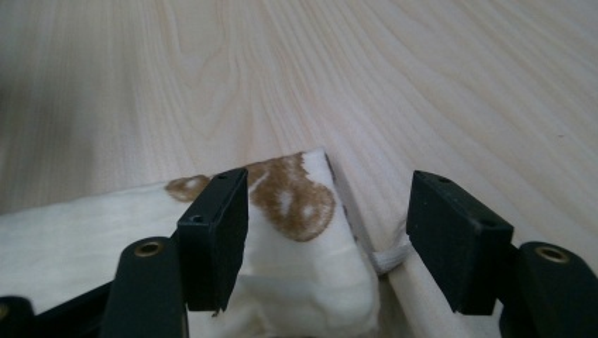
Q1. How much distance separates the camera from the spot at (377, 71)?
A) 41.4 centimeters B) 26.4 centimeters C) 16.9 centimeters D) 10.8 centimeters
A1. C

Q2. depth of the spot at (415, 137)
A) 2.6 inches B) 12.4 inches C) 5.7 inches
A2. C

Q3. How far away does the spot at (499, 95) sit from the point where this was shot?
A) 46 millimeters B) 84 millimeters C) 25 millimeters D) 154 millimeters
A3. D

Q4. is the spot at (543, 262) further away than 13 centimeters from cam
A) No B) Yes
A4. A

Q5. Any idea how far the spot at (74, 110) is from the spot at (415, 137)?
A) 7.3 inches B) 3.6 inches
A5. A

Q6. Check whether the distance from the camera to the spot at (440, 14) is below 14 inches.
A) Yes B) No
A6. A

